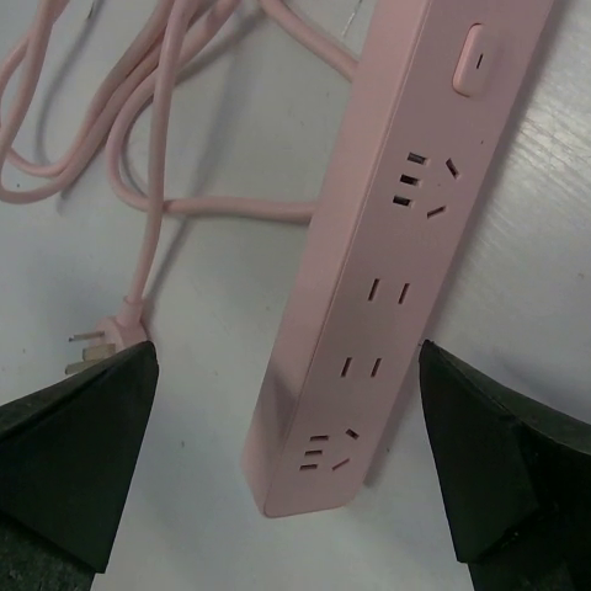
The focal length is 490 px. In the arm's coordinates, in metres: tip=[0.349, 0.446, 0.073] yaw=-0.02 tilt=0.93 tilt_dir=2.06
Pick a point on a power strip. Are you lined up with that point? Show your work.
Power strip: pixel (445, 62)
Spot straight below the gripper: (300, 348)
Offset right in the image: about 0.042 m
Offset up in the image: about 0.083 m
Image right, in the arm's axes = (cos(yaw), sin(yaw)) = (cos(-0.02), sin(-0.02)) = (1.000, -0.020)
Image up, in the arm's axes = (-sin(yaw), cos(yaw)) = (0.020, 1.000)
Move = offset right * image right + offset up * image up = 0.042 * (1.000, -0.020) + 0.083 * (0.020, 1.000) = (0.044, 0.082) m
New position = tip + move = (0.349, 0.446) + (0.044, 0.082) = (0.393, 0.528) m
Length of the move = sqrt(0.044^2 + 0.082^2) = 0.093 m
Lined up (within 0.02 m)? 0.093 >= 0.02, so no
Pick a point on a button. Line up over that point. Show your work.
Button: pixel (474, 67)
Spot straight below the gripper: (300, 348)
Offset right in the image: about 0.048 m
Offset up in the image: about 0.083 m
Image right, in the arm's axes = (cos(yaw), sin(yaw)) = (cos(-0.02), sin(-0.02)) = (1.000, -0.020)
Image up, in the arm's axes = (-sin(yaw), cos(yaw)) = (0.020, 1.000)
Move = offset right * image right + offset up * image up = 0.048 * (1.000, -0.020) + 0.083 * (0.020, 1.000) = (0.050, 0.082) m
New position = tip + move = (0.349, 0.446) + (0.050, 0.082) = (0.399, 0.528) m
Length of the move = sqrt(0.050^2 + 0.082^2) = 0.096 m
Lined up before the move (within 0.02 m)? 0.096 >= 0.02, so no
